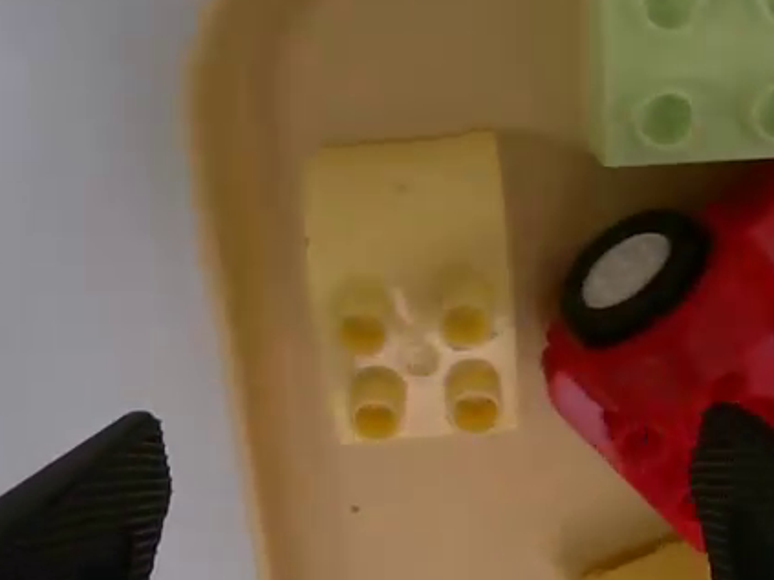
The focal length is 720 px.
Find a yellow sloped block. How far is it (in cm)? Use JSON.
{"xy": [414, 288], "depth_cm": 11.1}
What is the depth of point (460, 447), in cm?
14.8
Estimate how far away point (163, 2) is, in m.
0.122
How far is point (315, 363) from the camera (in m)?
0.142
